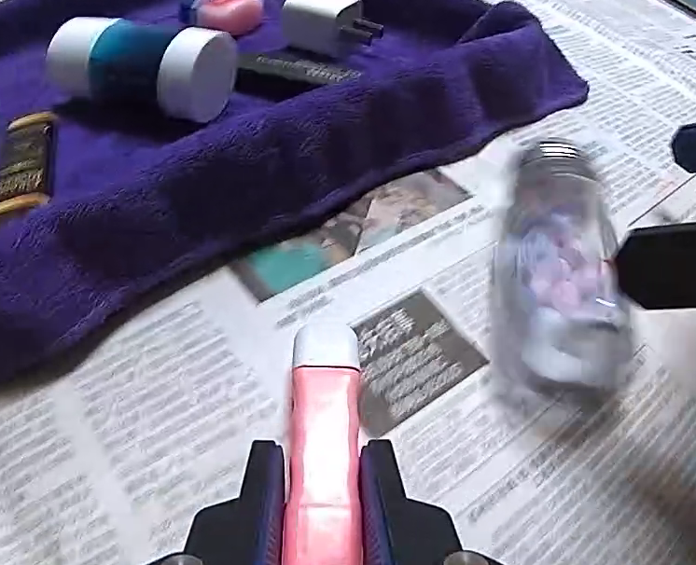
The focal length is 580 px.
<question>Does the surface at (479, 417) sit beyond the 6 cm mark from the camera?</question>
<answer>yes</answer>
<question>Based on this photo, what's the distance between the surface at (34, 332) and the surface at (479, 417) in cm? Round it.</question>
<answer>The straight-line distance between the surface at (34, 332) and the surface at (479, 417) is 11 cm.</answer>
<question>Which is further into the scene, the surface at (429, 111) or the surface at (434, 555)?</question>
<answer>Ranking the surface at (429, 111) and the surface at (434, 555) by depth, the farther comes out as the surface at (429, 111).</answer>
